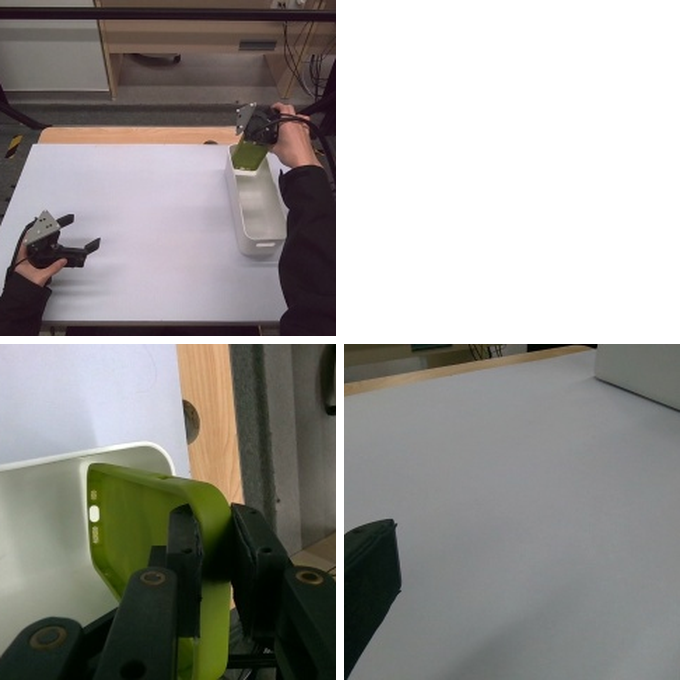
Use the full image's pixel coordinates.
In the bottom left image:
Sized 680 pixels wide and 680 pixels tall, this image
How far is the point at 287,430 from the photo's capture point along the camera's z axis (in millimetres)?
1418

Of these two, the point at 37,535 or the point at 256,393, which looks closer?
the point at 37,535

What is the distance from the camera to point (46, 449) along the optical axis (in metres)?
0.240

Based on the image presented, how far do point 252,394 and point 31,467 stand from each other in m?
1.217

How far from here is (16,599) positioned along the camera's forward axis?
0.235m

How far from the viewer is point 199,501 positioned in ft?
0.315

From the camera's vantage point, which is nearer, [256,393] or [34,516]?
[34,516]

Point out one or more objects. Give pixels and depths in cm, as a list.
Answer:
- case [142,526]: 18.2 cm

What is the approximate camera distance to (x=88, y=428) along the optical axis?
0.257m

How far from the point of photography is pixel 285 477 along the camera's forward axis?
4.713 ft

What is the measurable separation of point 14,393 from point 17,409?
11mm

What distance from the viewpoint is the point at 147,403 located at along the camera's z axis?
287 mm

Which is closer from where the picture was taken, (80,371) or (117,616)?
(117,616)

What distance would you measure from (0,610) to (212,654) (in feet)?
0.628

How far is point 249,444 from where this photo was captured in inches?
50.29

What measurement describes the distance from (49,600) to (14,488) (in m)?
0.092

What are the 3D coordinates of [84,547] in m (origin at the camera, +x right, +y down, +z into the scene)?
(-0.071, 0.030, 0.263)

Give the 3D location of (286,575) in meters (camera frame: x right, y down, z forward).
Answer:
(0.028, 0.015, 0.070)
